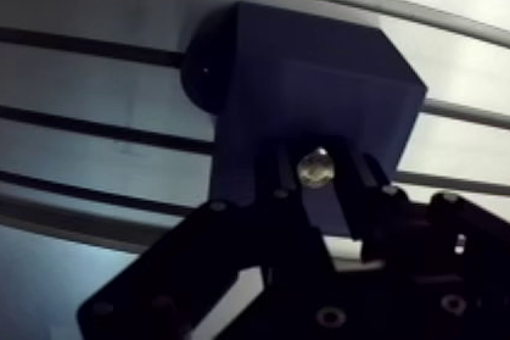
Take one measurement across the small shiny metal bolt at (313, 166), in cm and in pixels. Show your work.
Real size ≈ 1.2 cm
Opposite edges: (307, 156), (324, 184)
Size in the image = √((324 − 307)² + (184 − 156)²) = 33 px
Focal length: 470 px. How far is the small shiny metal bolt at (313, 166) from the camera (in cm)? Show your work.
Distance from the camera = focal length × real size / size in the image = 470 × 1.2 / 33 = 17.1 cm
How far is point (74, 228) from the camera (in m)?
0.292
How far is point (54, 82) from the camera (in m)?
0.247
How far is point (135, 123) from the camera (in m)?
0.259
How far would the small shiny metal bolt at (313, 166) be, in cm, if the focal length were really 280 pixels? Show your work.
Distance from the camera = focal length × real size / size in the image = 280 × 1.2 / 33 = 10.2 cm
